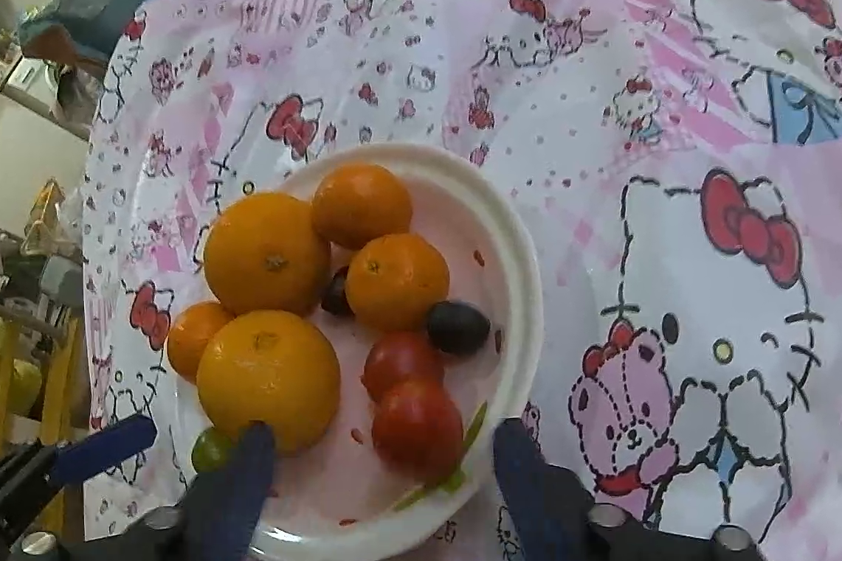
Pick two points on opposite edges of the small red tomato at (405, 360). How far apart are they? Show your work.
Actual size ~ 3.1 cm
Edges: (362, 373), (437, 352)
Apparent size = sqrt((437 - 362)**2 + (373 - 352)**2) = 78 px
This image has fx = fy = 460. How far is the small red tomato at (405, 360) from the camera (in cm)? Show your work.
Distance from the camera = focal length * actual size / apparent size = 460 * 3.1 / 78 = 18.3 cm
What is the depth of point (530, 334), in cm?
14.3
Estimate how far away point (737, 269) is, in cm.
11.7
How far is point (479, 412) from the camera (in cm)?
15.6
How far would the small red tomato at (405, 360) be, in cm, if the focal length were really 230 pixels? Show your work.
Distance from the camera = focal length * actual size / apparent size = 230 * 3.1 / 78 = 9.1 cm
